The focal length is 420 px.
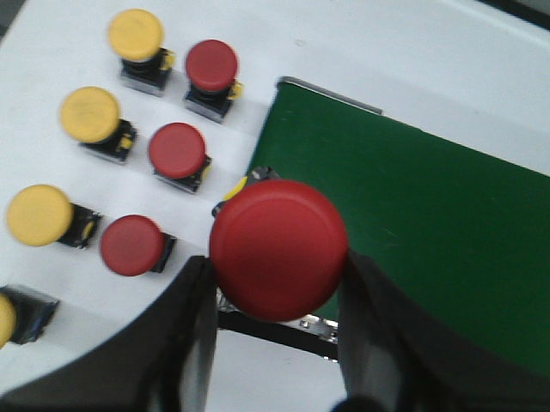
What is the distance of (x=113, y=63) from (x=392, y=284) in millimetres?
334

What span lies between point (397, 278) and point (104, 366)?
0.834 ft

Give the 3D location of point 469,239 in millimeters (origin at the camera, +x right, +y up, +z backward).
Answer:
(139, -37, -304)

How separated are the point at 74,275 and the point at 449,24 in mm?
407

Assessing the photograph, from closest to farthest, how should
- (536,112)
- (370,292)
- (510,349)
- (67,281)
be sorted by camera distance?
(370,292) → (510,349) → (67,281) → (536,112)

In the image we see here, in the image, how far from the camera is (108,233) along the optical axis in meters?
0.266

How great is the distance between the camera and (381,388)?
0.085m

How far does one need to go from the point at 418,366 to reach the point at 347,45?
367 mm

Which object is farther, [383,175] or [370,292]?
[383,175]

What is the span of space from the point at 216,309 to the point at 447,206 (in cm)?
23.1

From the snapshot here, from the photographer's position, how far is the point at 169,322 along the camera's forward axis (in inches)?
3.23

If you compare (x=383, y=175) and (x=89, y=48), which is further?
(x=89, y=48)

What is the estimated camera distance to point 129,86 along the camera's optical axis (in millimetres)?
356

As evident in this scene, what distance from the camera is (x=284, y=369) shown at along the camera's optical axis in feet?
1.112

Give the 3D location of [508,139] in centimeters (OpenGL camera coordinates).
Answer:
(21.9, 4.5, -40.0)

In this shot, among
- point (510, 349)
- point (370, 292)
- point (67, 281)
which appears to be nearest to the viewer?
point (370, 292)

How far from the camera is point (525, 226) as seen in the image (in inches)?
12.27

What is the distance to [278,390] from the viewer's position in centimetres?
33.5

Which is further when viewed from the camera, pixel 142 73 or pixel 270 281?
pixel 142 73

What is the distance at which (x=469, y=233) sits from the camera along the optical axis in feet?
1.000

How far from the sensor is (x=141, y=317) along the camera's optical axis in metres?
0.085

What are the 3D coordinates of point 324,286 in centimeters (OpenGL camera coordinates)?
(1.4, -2.8, -11.9)
